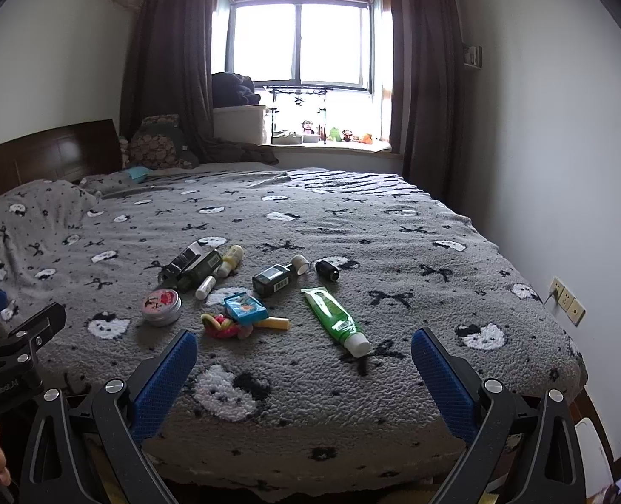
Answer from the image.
Distance (the round tin at column 161, row 305, point column 161, row 253): 27.0 cm
the small black cylinder at column 327, row 270 or the blue packet at column 244, row 307 in front: the blue packet
more remote of the green tube at column 335, row 319 and point column 246, row 147: point column 246, row 147
nearer the camera, point column 396, row 113 or the round tin at column 161, row 305: the round tin at column 161, row 305
point column 161, row 253 minus point column 420, row 392 depth: 30.8 cm
foreground pick, point column 475, row 297 vs point column 280, row 49: point column 475, row 297
point column 431, row 302 z distance from camera: 42.3 cm
3D dist the green tube at column 335, row 319 to point column 246, row 147: 166.7 cm
